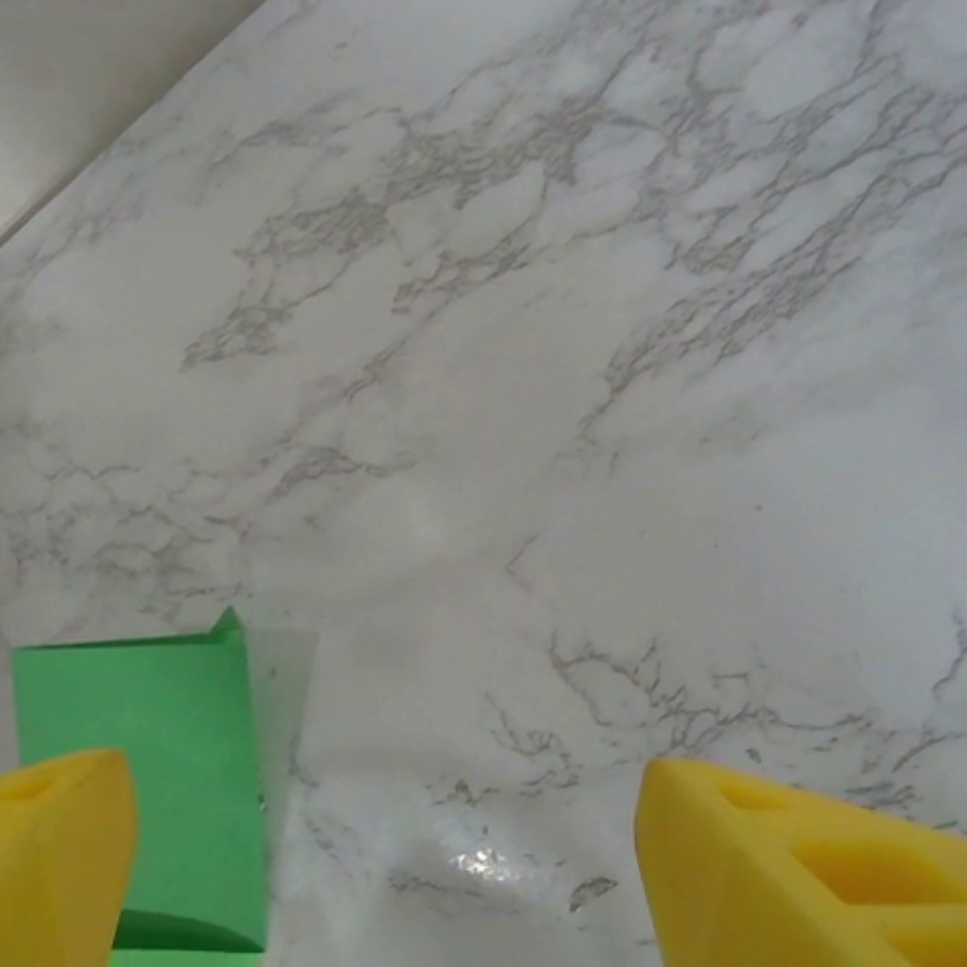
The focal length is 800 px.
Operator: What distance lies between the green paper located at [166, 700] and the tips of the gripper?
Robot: 202 millimeters.
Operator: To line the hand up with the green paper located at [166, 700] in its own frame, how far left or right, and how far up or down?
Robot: 78 millimeters left, 110 millimeters down.
